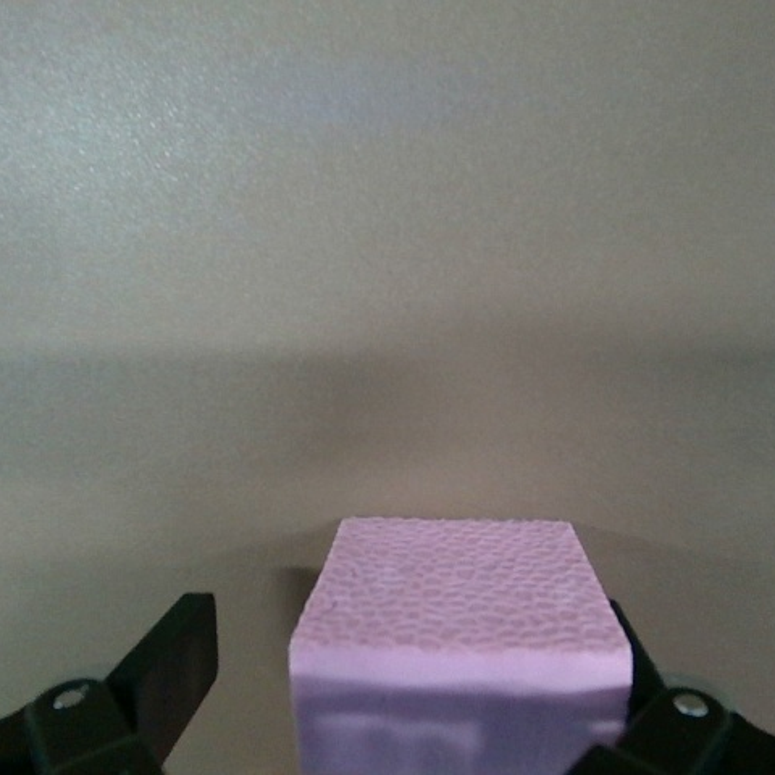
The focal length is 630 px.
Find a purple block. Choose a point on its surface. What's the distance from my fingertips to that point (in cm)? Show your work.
Where the fingertips would meet: at (401, 631), depth: about 16.4 cm
Purple block: at (459, 646), depth: about 10.7 cm
Forward = object depth - fingertip depth = 10.7 - 16.4 = -5.7 cm
Right of the fingertips: about 1.3 cm
Down from the fingertips: about -1.9 cm
Distance = sqrt(forward^2 + right^2 + down^2) = sqrt((-5.7)^2 + 1.3^2 + (-1.9)^2) = 6.1 cm
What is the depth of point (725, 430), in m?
0.155
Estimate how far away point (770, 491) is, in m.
0.158
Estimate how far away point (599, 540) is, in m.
0.161
